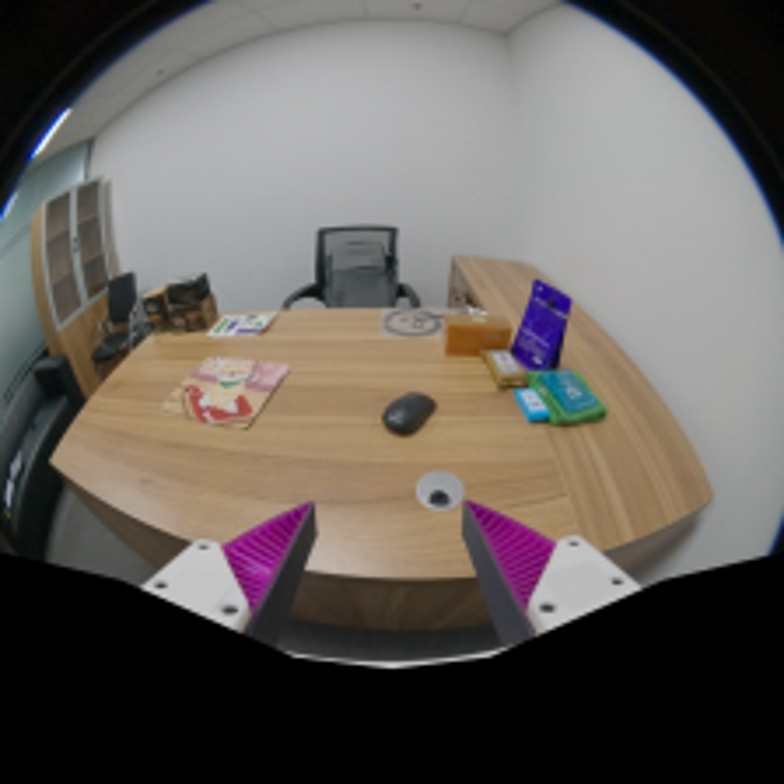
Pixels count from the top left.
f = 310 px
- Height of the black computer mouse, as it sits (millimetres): 31
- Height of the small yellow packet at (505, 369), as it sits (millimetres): 31
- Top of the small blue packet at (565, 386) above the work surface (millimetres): 34
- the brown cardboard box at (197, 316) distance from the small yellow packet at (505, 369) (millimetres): 868
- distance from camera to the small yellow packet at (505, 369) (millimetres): 609
